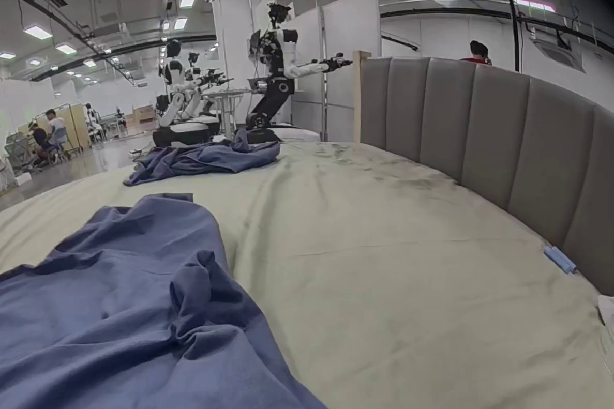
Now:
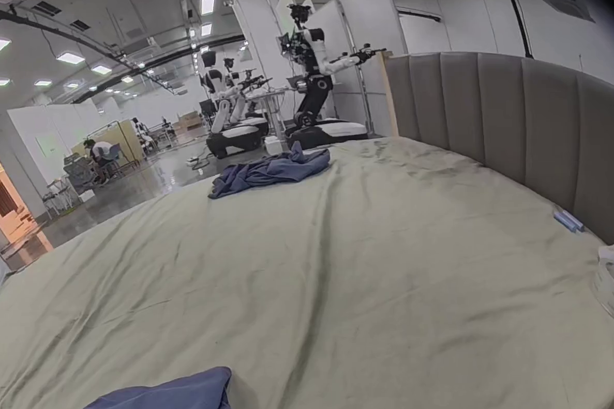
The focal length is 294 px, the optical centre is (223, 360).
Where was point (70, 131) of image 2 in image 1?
[20, 109]
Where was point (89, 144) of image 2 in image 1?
[35, 125]
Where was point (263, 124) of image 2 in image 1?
[214, 123]
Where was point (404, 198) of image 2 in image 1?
[372, 205]
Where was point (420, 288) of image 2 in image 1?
[410, 346]
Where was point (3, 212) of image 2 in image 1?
out of view
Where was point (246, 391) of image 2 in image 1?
out of view
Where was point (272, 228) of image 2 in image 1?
hidden
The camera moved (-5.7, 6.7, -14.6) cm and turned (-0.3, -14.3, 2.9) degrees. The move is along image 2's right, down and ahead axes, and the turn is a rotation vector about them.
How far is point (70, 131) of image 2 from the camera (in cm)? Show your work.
In image 1: (20, 109)
Lens distortion: too large to triangulate
Depth by eye ≈ 477.3 cm
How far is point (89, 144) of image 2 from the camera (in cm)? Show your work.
In image 1: (35, 125)
Lens distortion: too large to triangulate
Depth by eye ≈ 506.3 cm
